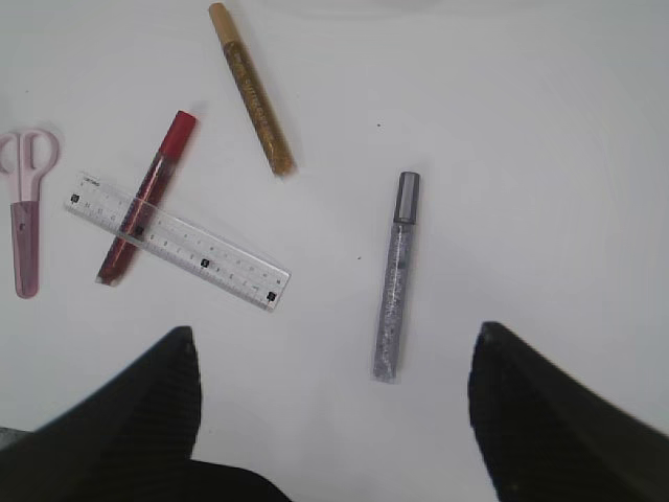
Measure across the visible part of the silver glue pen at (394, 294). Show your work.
Actual span ≈ 12.9 cm
Opposite edges: (384, 382), (408, 172)
Apparent span = √((408 − 384)² + (382 − 172)²) = 211 px
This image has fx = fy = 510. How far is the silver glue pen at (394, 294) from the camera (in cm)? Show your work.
Depth = focal length × actual span ÷ apparent span = 510 × 12.9 ÷ 211 = 31.2 cm
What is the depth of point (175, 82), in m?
0.366
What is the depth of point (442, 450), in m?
0.309
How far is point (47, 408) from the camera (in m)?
0.359
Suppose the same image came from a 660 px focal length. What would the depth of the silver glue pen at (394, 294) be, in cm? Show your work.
Depth = focal length × actual span ÷ apparent span = 660 × 12.9 ÷ 211 = 40.4 cm
